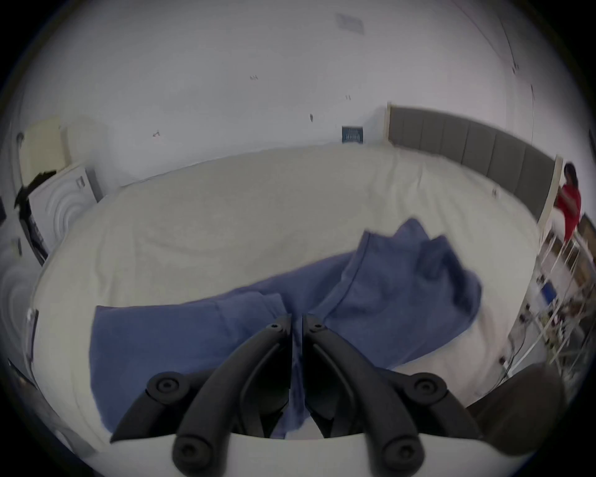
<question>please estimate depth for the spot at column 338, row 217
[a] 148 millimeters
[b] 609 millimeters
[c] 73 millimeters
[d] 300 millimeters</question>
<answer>d</answer>
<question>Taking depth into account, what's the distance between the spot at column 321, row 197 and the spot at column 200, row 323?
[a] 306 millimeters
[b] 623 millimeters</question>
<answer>a</answer>
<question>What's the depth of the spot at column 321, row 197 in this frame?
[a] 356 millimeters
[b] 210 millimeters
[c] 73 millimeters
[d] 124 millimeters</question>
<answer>a</answer>
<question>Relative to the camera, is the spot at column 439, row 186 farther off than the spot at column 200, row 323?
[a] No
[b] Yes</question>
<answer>b</answer>
